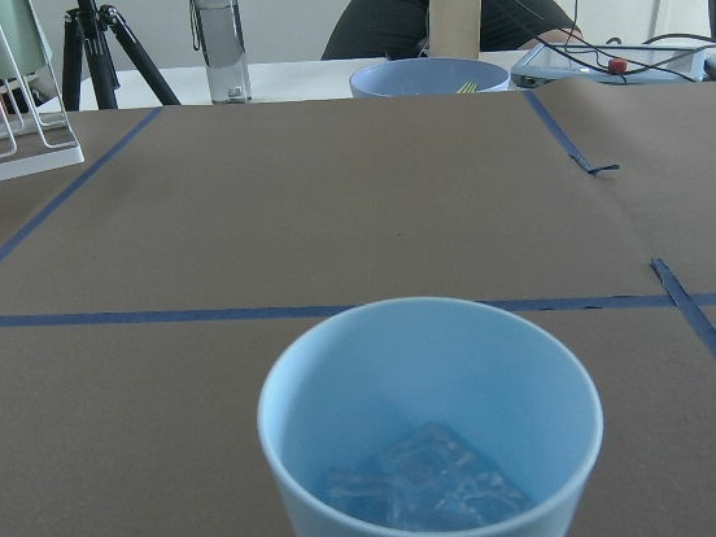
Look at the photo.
How far is pixel <612, 114> located from pixel <698, 256>, in inches? Tell me briefly.
Taking depth into account, pixel <612, 114> and pixel <698, 256> are 10.4 in apart.
Not the pixel distance, the real one: how far is pixel <697, 174> from pixel <396, 254>, in inches? Tell me briefly.
The real-world distance between pixel <697, 174> and pixel <396, 254> is approximately 9.6 in.
Is pixel <396, 254> less than 30 in out from the lens? (yes/no)
Yes
For this image, is pixel <454, 344> less than 2.8 in away from the camera? (yes/no)
No
Which is closer to the camera if you compare pixel <697, 174> and pixel <583, 507>? Tell me briefly.
Between pixel <697, 174> and pixel <583, 507>, the lens is nearest to pixel <583, 507>.
What's the distance from my viewpoint to pixel <78, 455>, in inches? Tell me briefly.
In camera coordinates, pixel <78, 455> has a depth of 9.5 in.
